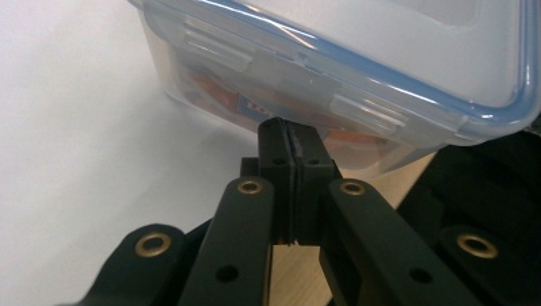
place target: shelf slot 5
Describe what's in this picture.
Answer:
A black gripper with brass-coloured rings is right up against a clear plastic container with a blue-trimmed lid, with a white surface and some light wood behind it.
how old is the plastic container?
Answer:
Can't tell from the photo.
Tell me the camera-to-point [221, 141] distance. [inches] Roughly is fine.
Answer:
It's 5 inches away.
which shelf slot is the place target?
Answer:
The place target is shelf slot 5.
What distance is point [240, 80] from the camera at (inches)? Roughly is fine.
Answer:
That's 4 inches.
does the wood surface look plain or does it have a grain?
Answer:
It has a light wood grain.
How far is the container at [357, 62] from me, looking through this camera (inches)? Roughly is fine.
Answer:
I'd say 3 inches.
